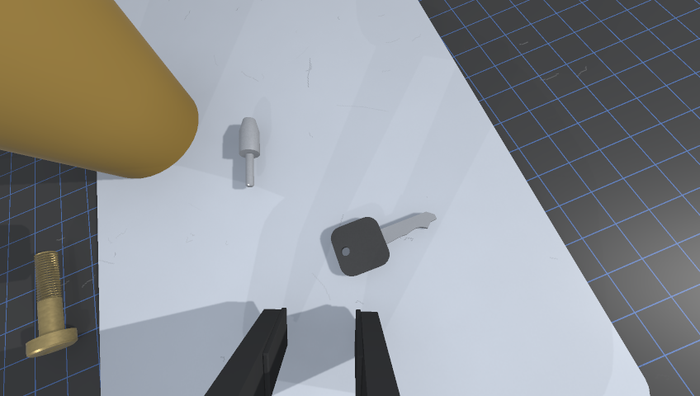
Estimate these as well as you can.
Q: my fingertips and the plug: how far apart?
A: 9.1 centimetres
Q: Is 6 centimetres more than the distance from the fingertips to the cup?
A: no
Q: Quick one: depth of the key?
A: 11.4 centimetres
Q: For a student exercise: find the displacement, in the gripper frame, from the fingertips to the surface at (462, 258).
A: 6.1 centimetres to the right; 2.4 centimetres up; 1.3 centimetres forward
Q: Would the hand remain short of the surface at (650, 29) following a 10 centimetres forward move along its axis?
A: no
Q: The bolt: how far in front of the fingers, along the direction the hand points?
A: 1.3 centimetres
Q: Distance from the jaw tips to the surface at (641, 176) along the approach axis?
A: 2.4 centimetres
Q: does the gripper's pointing line pass within 1.7 centimetres of the key
A: no
